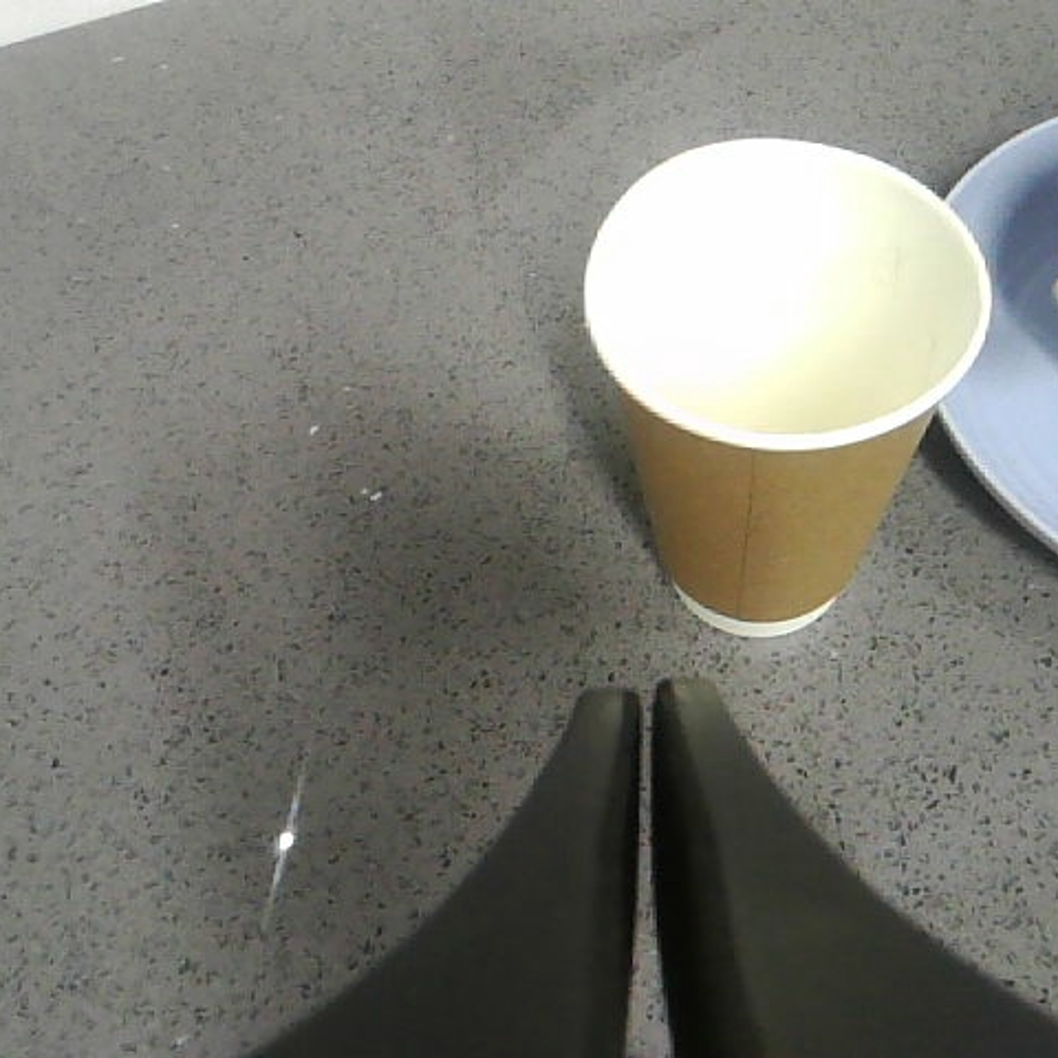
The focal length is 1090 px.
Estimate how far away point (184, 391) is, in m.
0.396
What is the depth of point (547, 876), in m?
0.080
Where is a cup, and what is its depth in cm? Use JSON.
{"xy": [787, 298], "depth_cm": 29.2}
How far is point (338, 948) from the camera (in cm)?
29.3
